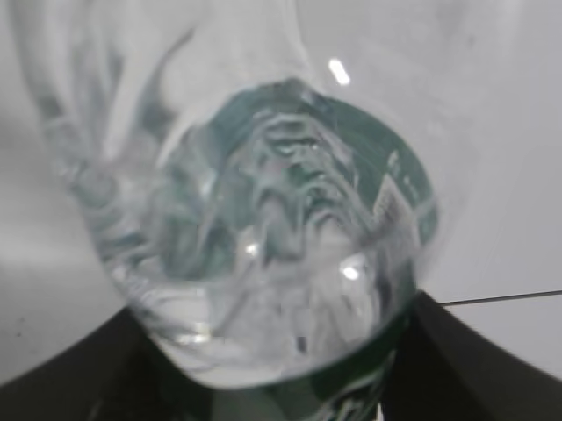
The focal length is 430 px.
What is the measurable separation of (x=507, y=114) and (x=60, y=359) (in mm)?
372

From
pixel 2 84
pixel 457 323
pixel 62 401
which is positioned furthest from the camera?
pixel 2 84

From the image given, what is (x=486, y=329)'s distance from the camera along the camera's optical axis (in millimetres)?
394

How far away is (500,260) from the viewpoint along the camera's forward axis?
0.389m

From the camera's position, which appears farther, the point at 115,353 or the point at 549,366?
the point at 549,366

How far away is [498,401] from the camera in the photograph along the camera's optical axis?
0.193 ft

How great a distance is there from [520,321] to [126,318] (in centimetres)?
39.4

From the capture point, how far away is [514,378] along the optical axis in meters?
0.066

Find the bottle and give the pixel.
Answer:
(264, 220)

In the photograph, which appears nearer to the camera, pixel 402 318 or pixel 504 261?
pixel 402 318

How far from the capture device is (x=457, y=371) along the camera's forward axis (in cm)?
6.8

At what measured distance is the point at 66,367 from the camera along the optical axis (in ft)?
0.230

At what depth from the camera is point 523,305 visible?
384 mm

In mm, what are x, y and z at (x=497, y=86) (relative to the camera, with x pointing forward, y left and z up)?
(352, -174, 88)

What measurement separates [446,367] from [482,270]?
36.3 cm

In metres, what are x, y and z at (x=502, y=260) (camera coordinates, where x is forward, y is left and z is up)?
(0.389, -0.196, -0.059)

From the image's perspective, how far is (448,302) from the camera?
0.407 metres

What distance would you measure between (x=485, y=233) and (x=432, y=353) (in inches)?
14.01
